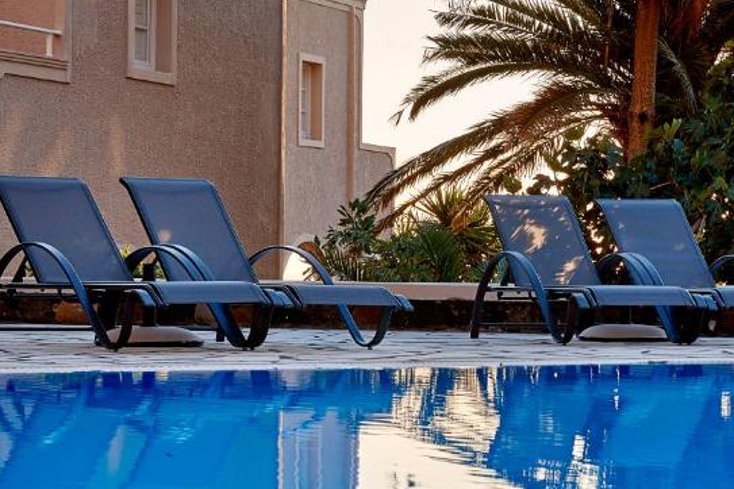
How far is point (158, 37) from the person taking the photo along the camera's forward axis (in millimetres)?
22134

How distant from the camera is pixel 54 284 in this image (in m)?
11.2

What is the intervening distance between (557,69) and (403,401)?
14.1 metres

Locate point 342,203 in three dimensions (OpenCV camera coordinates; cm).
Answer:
(-38, -64, 2908)

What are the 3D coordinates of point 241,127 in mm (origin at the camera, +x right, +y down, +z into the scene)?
(-1591, -1479, 23615)

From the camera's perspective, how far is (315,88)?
2864 cm

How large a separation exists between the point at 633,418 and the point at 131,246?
1371 cm

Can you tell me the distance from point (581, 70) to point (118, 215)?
221 inches

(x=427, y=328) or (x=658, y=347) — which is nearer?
(x=658, y=347)

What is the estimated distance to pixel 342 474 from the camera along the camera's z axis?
5.47m

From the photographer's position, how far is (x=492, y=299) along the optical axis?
48.9ft

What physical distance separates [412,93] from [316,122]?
6.40 meters

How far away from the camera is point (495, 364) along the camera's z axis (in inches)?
415

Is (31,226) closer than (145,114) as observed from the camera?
Yes

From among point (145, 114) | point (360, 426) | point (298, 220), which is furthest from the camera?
point (298, 220)

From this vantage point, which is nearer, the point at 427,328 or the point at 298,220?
the point at 427,328

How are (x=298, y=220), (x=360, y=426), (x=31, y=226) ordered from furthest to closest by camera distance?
(x=298, y=220) → (x=31, y=226) → (x=360, y=426)

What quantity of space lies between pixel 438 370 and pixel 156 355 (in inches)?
72.2

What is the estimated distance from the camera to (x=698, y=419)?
24.3 feet

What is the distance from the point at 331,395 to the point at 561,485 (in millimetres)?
3284

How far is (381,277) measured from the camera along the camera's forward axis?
16.5 meters

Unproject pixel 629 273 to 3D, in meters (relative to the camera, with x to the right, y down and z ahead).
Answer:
(1.92, 0.21, 13.56)

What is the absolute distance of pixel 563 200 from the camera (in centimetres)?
1377
